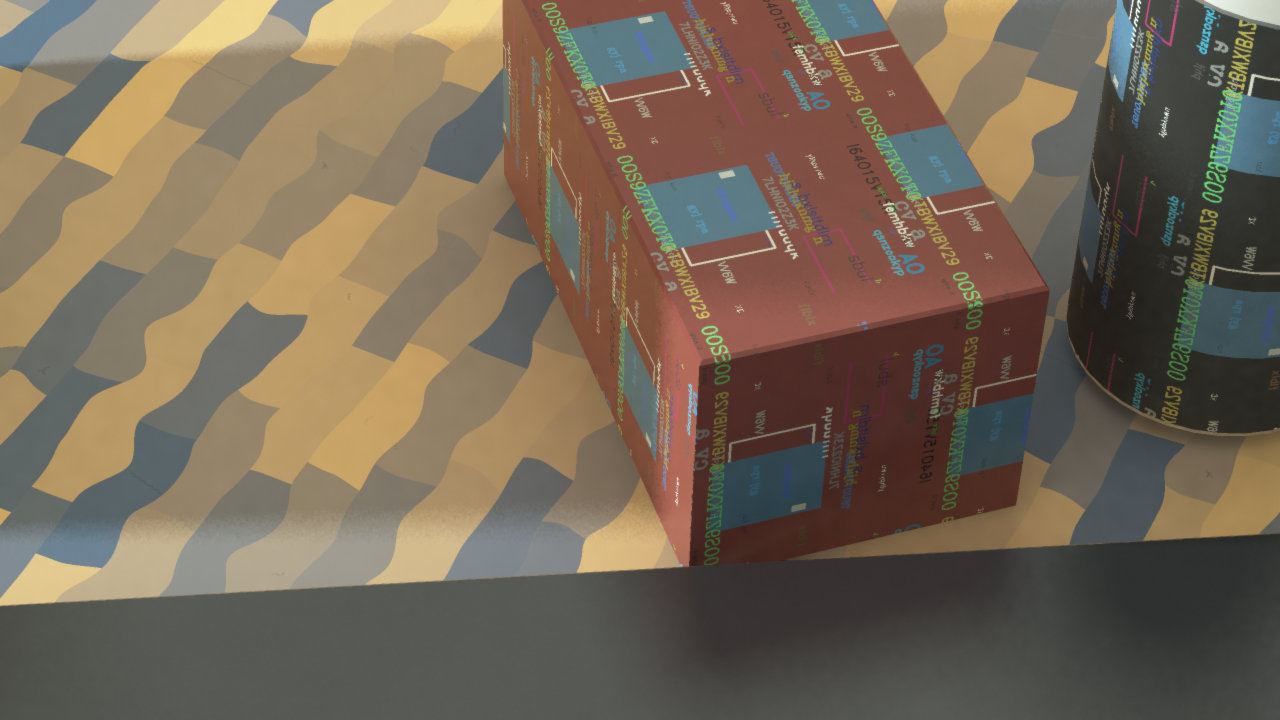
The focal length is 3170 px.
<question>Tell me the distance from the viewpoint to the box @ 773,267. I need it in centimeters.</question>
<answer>It's roughly 64.1cm from the lens.</answer>
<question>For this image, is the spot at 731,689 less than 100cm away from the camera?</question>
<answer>Yes</answer>
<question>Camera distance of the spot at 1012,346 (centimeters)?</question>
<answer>I'd say 64.8cm.</answer>
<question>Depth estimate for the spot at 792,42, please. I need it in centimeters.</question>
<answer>The depth is 69.3cm.</answer>
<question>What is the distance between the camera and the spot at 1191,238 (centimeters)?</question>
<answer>I'd say 66.0cm.</answer>
